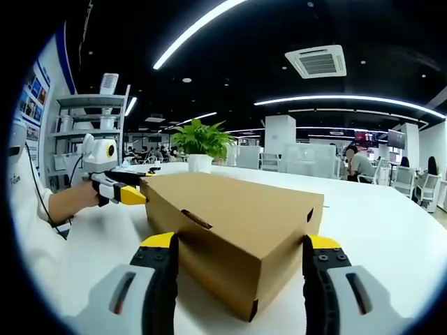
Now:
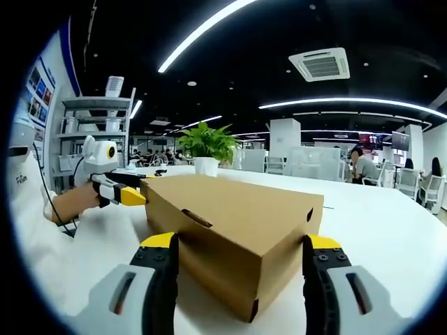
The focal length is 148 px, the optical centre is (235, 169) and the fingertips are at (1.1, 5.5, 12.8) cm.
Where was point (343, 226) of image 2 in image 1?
[339, 226]
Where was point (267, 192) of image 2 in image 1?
[265, 191]
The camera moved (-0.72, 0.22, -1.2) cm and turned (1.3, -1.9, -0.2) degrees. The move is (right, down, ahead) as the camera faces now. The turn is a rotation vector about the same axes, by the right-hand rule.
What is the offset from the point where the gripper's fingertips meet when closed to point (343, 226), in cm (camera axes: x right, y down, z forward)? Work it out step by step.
Match in image 1: (339, 226)
Lens distortion: too large to triangulate
Estimated depth: about 24.1 cm
Right of the camera: about 23.7 cm
Down from the camera: about 12.4 cm
From the fingertips = (right, down, depth) - fingertips = (23.7, 12.4, 24.1) - (1.1, 5.5, 12.8) = (22.6, 6.9, 11.3) cm
Between the fingers? no
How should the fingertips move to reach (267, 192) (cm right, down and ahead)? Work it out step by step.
Match in image 1: (265, 191)
Lens distortion: small
Without the rotation = (265, 191) rotated by (-1.3, 1.9, 0.2) degrees = (270, 195)
Disparity in x = 270 - 267 = 3 px, too small to triangulate
Estimated depth: about 17.1 cm
Right of the camera: about 3.9 cm
Down from the camera: about 2.7 cm
From the fingertips = (right, down, depth) - fingertips = (3.9, 2.7, 17.1) - (1.1, 5.5, 12.8) = (2.8, -2.8, 4.3) cm
Between the fingers? no
